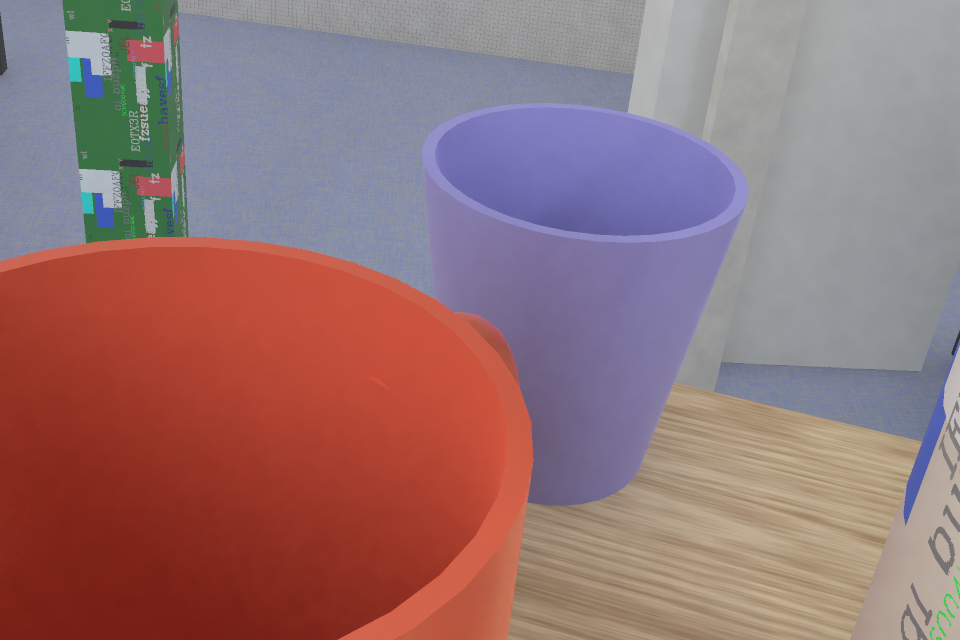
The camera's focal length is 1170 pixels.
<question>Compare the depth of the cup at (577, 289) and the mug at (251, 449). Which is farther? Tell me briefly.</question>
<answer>The cup is the more distant one.</answer>
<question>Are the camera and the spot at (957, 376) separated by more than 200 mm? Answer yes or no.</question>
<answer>No</answer>
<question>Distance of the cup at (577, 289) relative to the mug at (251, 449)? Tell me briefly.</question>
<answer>Somewhere around 84 mm.</answer>
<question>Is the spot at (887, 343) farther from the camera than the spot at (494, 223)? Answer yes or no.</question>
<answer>Yes</answer>
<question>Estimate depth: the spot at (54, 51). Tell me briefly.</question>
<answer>Maybe 2977 mm.</answer>
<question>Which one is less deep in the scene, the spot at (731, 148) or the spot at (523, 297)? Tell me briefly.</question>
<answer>The spot at (523, 297).</answer>
